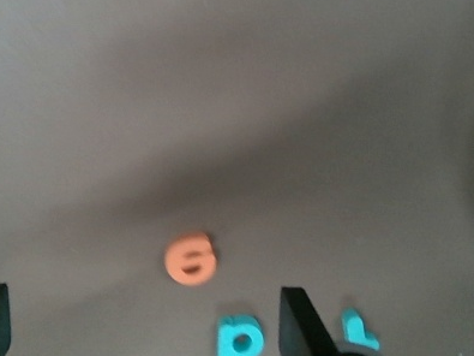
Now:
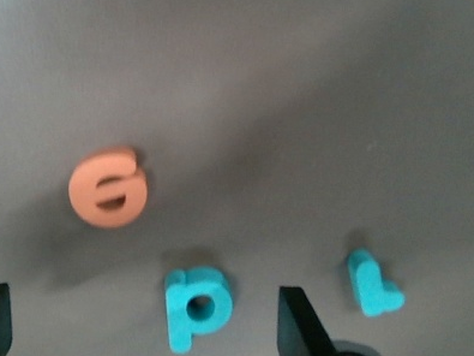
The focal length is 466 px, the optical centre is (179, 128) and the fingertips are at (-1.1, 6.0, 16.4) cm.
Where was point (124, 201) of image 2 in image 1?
[200, 269]
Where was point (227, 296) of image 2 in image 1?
[260, 335]
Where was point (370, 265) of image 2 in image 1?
[356, 320]
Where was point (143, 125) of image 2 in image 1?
[214, 218]
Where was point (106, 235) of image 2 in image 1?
[183, 289]
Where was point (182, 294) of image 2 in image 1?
[230, 332]
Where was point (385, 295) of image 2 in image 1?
[367, 341]
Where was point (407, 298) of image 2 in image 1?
[381, 345]
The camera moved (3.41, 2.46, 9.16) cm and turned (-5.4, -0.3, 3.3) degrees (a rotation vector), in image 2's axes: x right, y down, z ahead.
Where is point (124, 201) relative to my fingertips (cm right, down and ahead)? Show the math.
Same point in image 1: (200, 269)
Lens distortion: small
With the camera's turn undone = (200, 269) rotated by (5.4, 0.3, -3.3) degrees = (209, 221)
Parallax in x = 209 − 124 = 85 px
Pixels from centre = 209 − 179 = 30 px
Depth = (focal length × move right − pixels from centre × move ahead) ÷ parallax = (466 × 3.41 − 30 × 9.16) ÷ 85 = (1589.06 − 274.8) ÷ 85 = 1314.26 ÷ 85 = 15.5 cm
Right of the camera = (x − centre x) × depth ÷ focal length = (124 − 179) × 15.5 ÷ 466 = -1.8 cm
Down from the camera = (y − centre y) × depth ÷ focal length = (201 − 128) × 15.5 ÷ 466 = 2.4 cm
Offset = (right, down, depth) − fingertips = (-1.8, 2.4, 15.5) − (-1.1, 6.0, 16.4) = (-0.7, -3.6, -0.9) cm
Between the fingers? no
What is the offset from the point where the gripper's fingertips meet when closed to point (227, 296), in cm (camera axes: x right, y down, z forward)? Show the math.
Same point in image 1: (260, 335)
Lens distortion: small
With the camera's turn undone = (260, 335) rotated by (5.4, 0.3, -3.3) degrees = (270, 280)
Parallax in x = 270 − 227 = 43 px
Pixels from centre = 270 − 179 = 91 px
Depth = (focal length × move right − pixels from centre × move ahead) ÷ parallax = (466 × 3.41 − 91 × 9.16) ÷ 43 = (1589.06 − 833.56) ÷ 43 = 755.5 ÷ 43 = 17.6 cm
Right of the camera = (x − centre x) × depth ÷ focal length = (227 − 179) × 17.6 ÷ 466 = 1.8 cm
Down from the camera = (y − centre y) × depth ÷ focal length = (296 − 128) × 17.6 ÷ 466 = 6.3 cm
Offset = (right, down, depth) − fingertips = (1.8, 6.3, 17.6) − (-1.1, 6.0, 16.4) = (2.9, 0.3, 1.2) cm
Between the fingers? maybe
